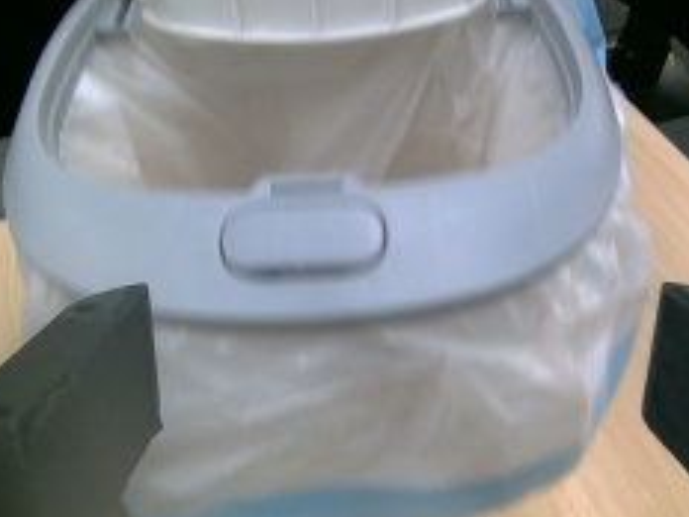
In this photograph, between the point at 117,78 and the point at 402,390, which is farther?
the point at 117,78

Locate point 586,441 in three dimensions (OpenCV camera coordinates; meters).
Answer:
(0.073, 0.055, 0.193)

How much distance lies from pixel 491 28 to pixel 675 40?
152.3 cm

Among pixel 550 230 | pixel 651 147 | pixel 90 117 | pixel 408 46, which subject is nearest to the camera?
pixel 550 230

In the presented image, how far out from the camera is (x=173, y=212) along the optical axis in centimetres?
16.8

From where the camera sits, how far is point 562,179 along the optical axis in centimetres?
17.2

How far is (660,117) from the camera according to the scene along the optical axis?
158.1 cm

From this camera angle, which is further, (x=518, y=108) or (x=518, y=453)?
(x=518, y=108)

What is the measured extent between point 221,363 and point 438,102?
198mm

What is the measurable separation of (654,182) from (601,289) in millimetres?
403

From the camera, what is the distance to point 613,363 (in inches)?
7.60

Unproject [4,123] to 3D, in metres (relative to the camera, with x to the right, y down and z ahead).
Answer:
(-0.776, -0.308, 1.474)

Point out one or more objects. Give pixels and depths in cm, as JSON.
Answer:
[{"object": "bin", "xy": [310, 242], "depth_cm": 16.0}]

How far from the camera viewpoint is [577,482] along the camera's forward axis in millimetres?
366

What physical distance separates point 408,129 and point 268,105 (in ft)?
0.230

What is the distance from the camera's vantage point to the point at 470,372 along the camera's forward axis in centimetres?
16.7

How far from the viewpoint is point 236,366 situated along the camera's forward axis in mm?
163

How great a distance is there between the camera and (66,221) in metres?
0.171
